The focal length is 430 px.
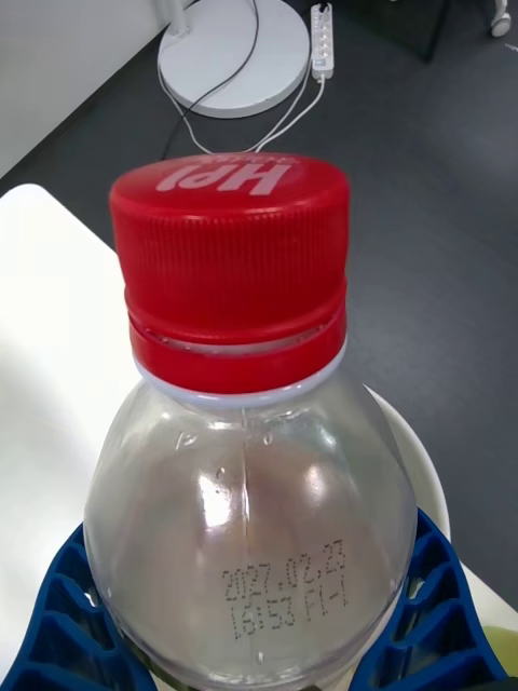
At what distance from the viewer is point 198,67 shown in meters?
1.571

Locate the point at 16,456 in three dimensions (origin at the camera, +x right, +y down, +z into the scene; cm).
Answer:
(-29.3, 13.3, 52.0)

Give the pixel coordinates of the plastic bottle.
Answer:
(249,432)

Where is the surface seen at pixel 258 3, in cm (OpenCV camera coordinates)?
(1.6, -134.3, 163.1)

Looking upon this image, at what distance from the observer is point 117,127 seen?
1593 millimetres

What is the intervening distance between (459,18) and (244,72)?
85.0 centimetres

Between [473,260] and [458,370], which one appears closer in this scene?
[458,370]

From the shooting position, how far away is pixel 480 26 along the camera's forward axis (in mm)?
1574

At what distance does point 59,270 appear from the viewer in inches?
23.01

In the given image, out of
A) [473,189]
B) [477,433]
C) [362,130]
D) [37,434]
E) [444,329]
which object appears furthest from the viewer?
[362,130]

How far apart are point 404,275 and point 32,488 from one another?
116.0 centimetres

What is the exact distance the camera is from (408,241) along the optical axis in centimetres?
134.7

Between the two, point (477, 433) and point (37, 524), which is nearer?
point (37, 524)

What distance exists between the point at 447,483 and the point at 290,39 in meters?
1.616

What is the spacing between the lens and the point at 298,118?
5.002 ft

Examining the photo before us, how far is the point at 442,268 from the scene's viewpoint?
1310 mm

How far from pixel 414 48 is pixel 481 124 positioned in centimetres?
41.9

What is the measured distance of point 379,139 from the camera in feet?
4.815
